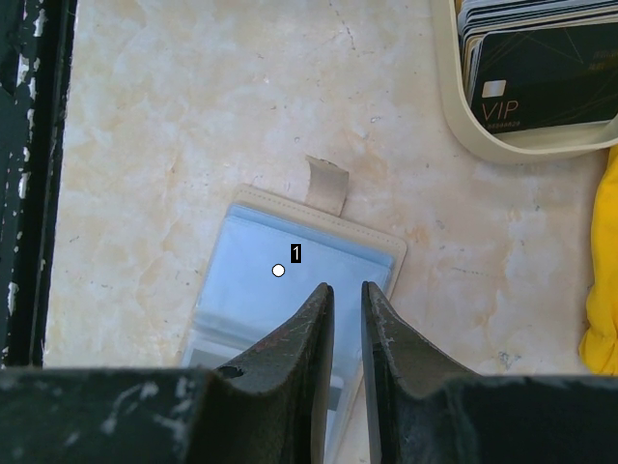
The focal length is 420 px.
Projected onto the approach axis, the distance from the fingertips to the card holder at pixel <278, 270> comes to 5.4 centimetres.
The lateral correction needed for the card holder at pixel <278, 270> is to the left.
